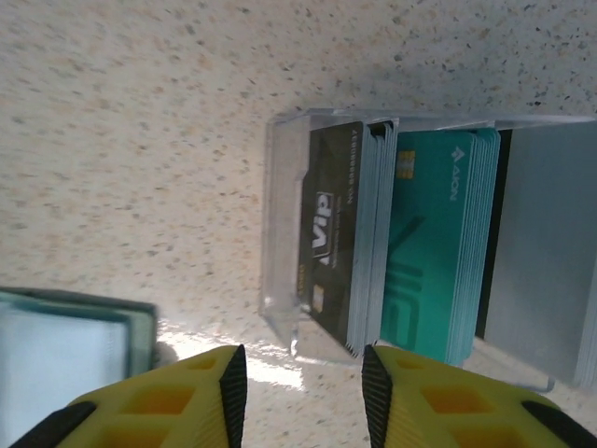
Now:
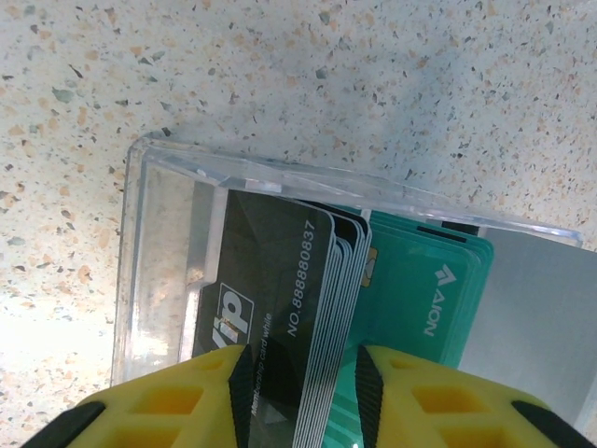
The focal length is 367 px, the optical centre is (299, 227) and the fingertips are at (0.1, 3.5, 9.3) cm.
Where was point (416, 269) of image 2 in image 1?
[440, 155]
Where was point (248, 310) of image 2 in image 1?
[330, 200]
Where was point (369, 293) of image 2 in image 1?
[413, 182]
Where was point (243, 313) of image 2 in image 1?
[328, 204]
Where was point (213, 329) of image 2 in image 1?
[313, 224]
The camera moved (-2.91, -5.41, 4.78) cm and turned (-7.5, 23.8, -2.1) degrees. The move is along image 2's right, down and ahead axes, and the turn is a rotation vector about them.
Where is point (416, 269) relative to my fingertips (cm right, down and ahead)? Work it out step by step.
In image 1: (440, 155)
Lens distortion: small
With the camera's turn undone = (440, 155) rotated by (7.5, -23.8, 2.1) degrees = (286, 112)
Parallax in y = 112 - 269 = -157 px
Pixels from centre = 112 - 227 = -115 px
Depth = (focal length × move down - pixels from centre × move ahead) / parallax = (367 × (-5.41) - (-115) × 4.78) / (-157) = (-1985.47 - (-549.7)) / (-157) = -1435.77 / (-157) = 9.1 cm
Right of the camera = (x - centre x) × depth / focal length = (416 - 299) × 9.1 / 367 = 2.9 cm
Down from the camera = (y - centre y) × depth / focal length = (269 - 227) × 9.1 / 367 = 1.0 cm
From the fingertips = (right, down, depth) - fingertips = (2.9, 1.0, 9.1) - (0.1, 3.5, 9.3) = (2.8, -2.5, -0.2) cm
Is that point where the fingertips would close? no
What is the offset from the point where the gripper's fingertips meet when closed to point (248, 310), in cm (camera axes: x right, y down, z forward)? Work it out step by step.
In image 1: (330, 200)
Lens distortion: small
With the camera's turn undone = (330, 200) rotated by (7.5, -23.8, 2.1) degrees = (174, 146)
Parallax in y = 146 - 310 = -164 px
Pixels from centre = 146 - 227 = -81 px
Depth = (focal length × move down - pixels from centre × move ahead) / parallax = (367 × (-5.41) - (-81) × 4.78) / (-164) = (-1985.47 - (-387.18)) / (-164) = -1598.29 / (-164) = 9.7 cm
Right of the camera = (x - centre x) × depth / focal length = (248 - 299) × 9.7 / 367 = -1.3 cm
Down from the camera = (y - centre y) × depth / focal length = (310 - 227) × 9.7 / 367 = 2.2 cm
From the fingertips = (right, down, depth) - fingertips = (-1.3, 2.2, 9.7) - (0.1, 3.5, 9.3) = (-1.4, -1.3, 0.4) cm
Is that point where the fingertips would close? maybe
